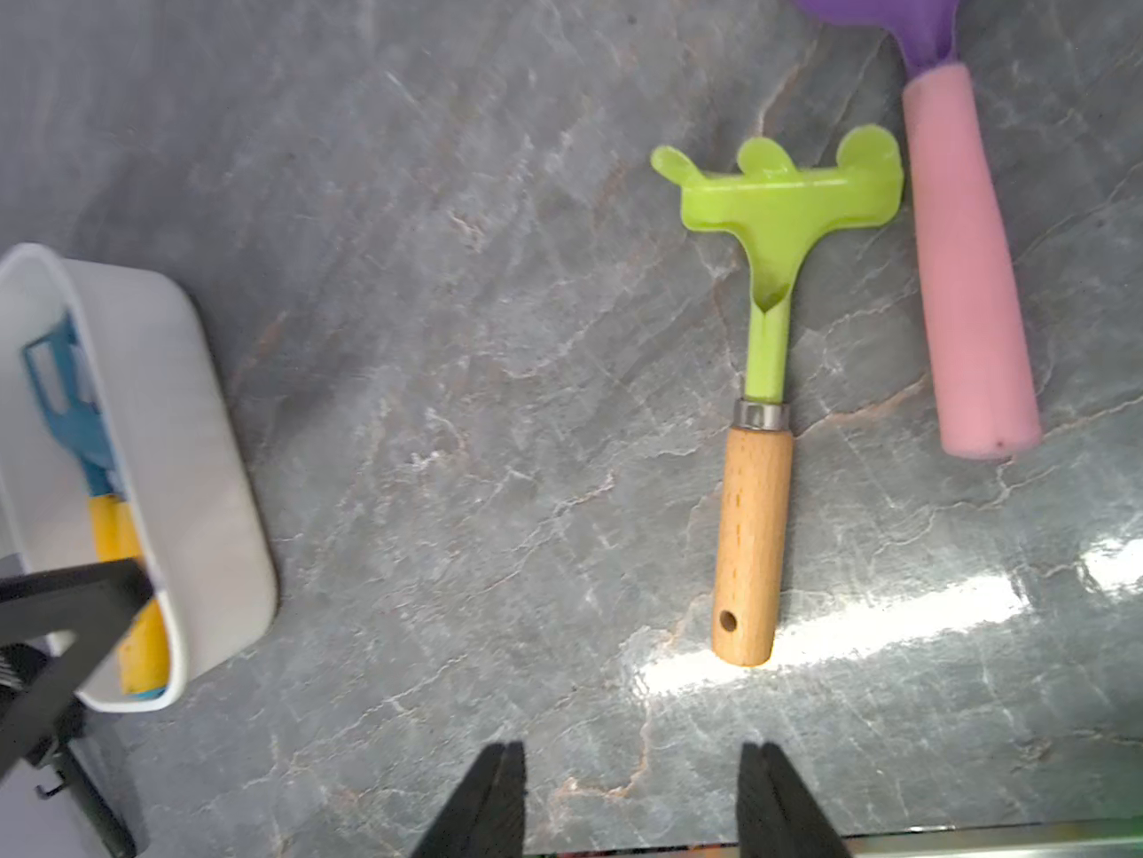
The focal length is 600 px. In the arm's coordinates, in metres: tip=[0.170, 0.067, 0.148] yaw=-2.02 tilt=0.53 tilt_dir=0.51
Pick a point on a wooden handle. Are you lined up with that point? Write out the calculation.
Wooden handle: at (759, 452)
Where the gripper would land: (788, 542)
Error right in the picture ≈ -0.010 m
Error up in the picture ≈ 0.030 m
Picture right, in the arm's axes = (cos(yaw), sin(yaw)) = (cos(-2.02), sin(-2.02)) = (-0.434, -0.901)
Picture up, in the arm's axes = (-sin(yaw), cos(yaw)) = (0.901, -0.434)
Move = error right × picture right + error up × picture up = -0.010 × (-0.434, -0.901) + 0.030 × (0.901, -0.434) = (0.031, -0.004) m
Target = tip + move = (0.170, 0.067) + (0.031, -0.004) = (0.201, 0.063) m
Length of the move = √(0.031² + (-0.004)²) = 0.031 m
Lined up (within 0.02 m)? 0.031 ≥ 0.02, so no
